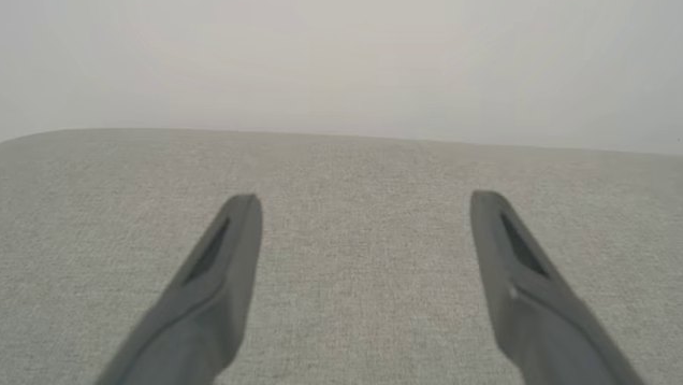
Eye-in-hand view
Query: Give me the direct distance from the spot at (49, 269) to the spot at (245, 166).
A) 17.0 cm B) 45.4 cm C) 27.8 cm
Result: A) 17.0 cm
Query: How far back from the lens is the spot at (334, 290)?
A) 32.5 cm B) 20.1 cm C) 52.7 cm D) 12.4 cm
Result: A) 32.5 cm
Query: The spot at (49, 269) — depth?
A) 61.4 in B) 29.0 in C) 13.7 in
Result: C) 13.7 in
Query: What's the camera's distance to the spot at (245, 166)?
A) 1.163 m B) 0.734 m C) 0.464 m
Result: C) 0.464 m
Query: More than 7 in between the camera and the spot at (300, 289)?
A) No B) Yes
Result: B) Yes
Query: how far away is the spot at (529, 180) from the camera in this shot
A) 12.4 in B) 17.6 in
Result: B) 17.6 in
